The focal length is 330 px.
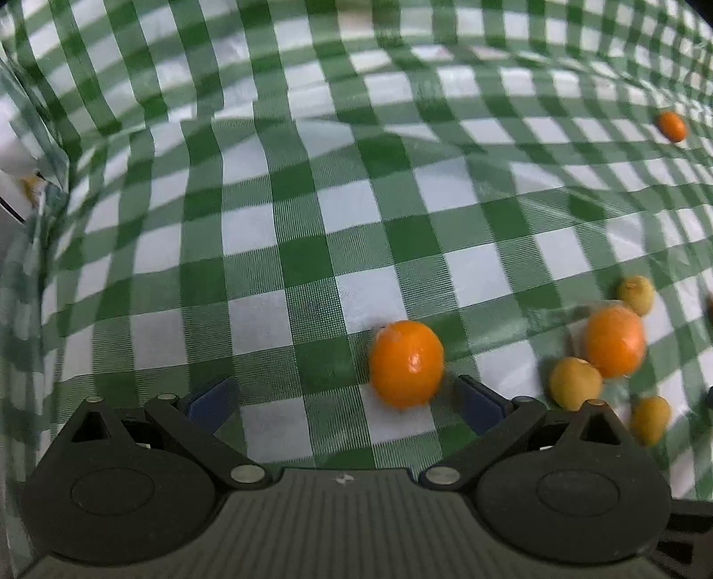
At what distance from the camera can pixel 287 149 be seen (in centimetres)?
20.1

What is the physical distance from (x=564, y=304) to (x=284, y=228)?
167mm

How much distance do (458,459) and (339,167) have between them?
17.8cm

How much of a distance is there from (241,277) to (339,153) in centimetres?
9.8

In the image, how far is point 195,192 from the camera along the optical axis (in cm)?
19.9

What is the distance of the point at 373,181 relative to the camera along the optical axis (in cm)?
19.1

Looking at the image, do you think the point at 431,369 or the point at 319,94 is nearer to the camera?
the point at 431,369

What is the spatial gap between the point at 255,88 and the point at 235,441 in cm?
27.0

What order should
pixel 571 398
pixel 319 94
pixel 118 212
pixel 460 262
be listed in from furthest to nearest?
pixel 319 94
pixel 118 212
pixel 460 262
pixel 571 398

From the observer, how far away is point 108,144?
23.5 cm

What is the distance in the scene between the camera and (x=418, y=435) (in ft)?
0.471

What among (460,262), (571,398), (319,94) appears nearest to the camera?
(571,398)

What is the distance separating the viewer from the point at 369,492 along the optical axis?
0.179 ft

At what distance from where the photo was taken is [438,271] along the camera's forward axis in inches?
6.77

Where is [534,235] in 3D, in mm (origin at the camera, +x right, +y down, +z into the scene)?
(111, -36, 172)

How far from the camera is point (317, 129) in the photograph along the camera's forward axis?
198 mm

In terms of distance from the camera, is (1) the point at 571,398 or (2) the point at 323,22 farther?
(2) the point at 323,22

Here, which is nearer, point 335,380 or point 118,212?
point 335,380

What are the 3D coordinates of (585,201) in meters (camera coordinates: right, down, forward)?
(0.158, -0.063, 0.172)

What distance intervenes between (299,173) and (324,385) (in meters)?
0.129

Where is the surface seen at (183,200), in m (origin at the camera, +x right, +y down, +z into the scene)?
(-0.110, -0.065, 0.197)

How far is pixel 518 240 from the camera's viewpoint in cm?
17.2

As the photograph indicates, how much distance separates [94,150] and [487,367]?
1.264ft
